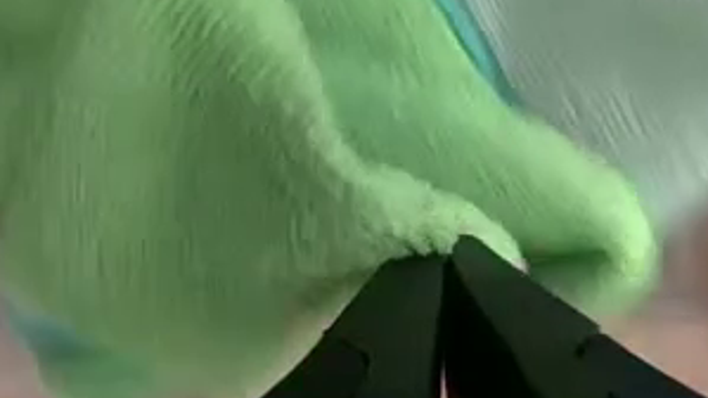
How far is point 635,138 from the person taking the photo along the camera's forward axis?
0.162 meters

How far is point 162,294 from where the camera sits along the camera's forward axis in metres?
0.129

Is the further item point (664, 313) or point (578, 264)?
point (664, 313)

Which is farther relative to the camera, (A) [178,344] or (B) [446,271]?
(A) [178,344]

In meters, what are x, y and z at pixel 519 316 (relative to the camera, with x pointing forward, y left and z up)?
(0.079, -0.017, -0.012)

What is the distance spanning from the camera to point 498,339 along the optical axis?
74 mm

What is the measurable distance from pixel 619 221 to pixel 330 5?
0.066 metres

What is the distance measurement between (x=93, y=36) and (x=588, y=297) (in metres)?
0.092

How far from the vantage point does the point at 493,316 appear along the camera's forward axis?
0.259 feet

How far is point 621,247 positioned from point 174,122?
0.250ft

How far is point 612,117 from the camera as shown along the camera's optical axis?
6.43 inches

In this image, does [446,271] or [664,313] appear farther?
[664,313]

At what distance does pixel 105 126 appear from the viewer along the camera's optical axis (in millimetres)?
128

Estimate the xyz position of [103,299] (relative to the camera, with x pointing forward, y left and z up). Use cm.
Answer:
(13.2, 4.2, -1.7)

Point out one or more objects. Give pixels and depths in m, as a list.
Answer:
- top green towel (408, 204): 0.105 m

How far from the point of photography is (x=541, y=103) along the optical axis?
166mm

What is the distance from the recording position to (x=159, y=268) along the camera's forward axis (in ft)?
0.422

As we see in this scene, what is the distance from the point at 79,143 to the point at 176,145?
1.7cm
